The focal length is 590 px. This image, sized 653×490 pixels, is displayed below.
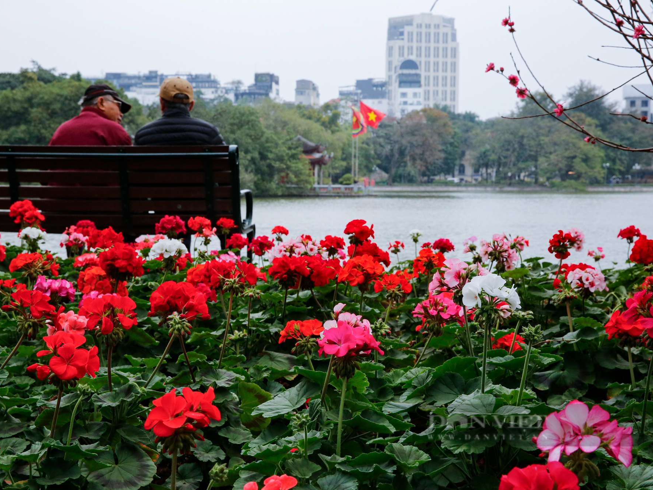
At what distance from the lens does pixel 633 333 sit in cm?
116

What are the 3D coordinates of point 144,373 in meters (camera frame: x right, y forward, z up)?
(-0.44, 1.43, -0.31)

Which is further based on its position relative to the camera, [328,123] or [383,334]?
[328,123]

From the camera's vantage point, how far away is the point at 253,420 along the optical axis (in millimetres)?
1346

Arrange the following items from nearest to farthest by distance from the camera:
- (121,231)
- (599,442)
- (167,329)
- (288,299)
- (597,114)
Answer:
(599,442)
(167,329)
(288,299)
(121,231)
(597,114)

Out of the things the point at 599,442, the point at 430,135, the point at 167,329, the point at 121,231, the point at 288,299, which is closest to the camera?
the point at 599,442

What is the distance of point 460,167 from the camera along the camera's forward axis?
4783 cm

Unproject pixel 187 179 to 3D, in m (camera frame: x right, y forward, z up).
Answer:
(-0.87, 3.65, 0.41)

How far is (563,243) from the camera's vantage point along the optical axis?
248cm

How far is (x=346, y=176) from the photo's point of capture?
2921cm

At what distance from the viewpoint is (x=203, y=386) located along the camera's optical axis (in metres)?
1.39

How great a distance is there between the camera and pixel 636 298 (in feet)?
3.84

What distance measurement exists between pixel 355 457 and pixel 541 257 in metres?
1.99

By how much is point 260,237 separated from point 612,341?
1556 mm

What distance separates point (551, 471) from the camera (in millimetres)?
603

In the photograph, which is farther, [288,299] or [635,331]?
[288,299]

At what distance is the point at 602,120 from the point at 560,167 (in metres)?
3.59

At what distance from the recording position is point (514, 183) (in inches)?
1244

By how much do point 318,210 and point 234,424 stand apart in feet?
23.7

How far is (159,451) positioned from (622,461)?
899 mm

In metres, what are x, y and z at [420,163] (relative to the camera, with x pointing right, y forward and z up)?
(5.92, 36.99, 5.16)

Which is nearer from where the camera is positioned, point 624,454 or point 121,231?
point 624,454

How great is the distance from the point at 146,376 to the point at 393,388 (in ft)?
1.99
